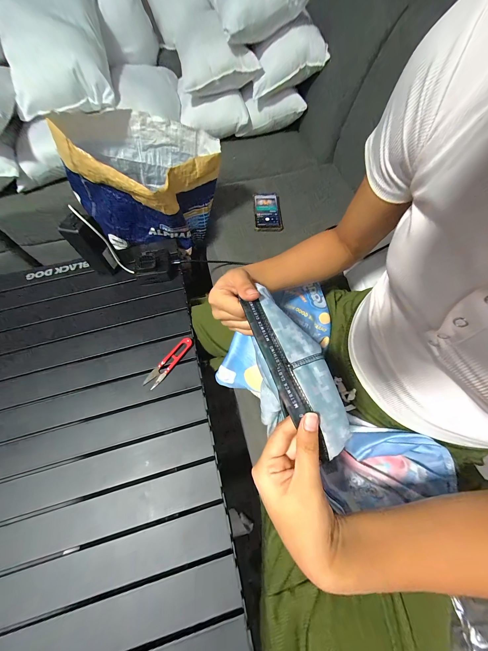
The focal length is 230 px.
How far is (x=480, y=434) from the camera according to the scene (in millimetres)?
255

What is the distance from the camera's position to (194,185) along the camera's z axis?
22.31 inches

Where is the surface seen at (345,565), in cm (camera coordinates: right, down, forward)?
(7.9, 18.5, 17.8)

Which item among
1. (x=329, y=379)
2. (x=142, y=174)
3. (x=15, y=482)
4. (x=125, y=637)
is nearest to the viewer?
(x=329, y=379)

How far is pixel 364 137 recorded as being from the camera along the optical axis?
75.4 cm

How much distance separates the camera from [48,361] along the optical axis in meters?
0.465

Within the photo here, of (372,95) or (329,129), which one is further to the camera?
(329,129)

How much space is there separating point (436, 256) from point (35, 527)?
0.610 m

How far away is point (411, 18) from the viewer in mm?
559

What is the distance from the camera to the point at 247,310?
248mm

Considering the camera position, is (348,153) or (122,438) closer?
(122,438)

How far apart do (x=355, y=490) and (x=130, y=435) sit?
0.353 metres

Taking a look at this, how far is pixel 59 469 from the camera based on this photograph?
0.375m

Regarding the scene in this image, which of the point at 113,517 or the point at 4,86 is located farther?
the point at 4,86

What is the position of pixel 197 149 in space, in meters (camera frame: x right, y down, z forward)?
(-0.119, -0.455, 0.595)

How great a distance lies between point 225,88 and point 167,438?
3.638 feet

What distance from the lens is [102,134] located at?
0.531 metres

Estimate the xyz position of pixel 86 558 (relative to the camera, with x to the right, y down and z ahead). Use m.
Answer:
(-0.219, 0.323, 0.320)

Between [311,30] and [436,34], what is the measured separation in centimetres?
91.1

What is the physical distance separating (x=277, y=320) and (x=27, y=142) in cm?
103.4

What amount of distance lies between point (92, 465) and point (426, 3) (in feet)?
3.958

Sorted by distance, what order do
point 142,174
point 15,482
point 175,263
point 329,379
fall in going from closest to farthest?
point 329,379
point 15,482
point 175,263
point 142,174

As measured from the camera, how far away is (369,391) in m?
0.318
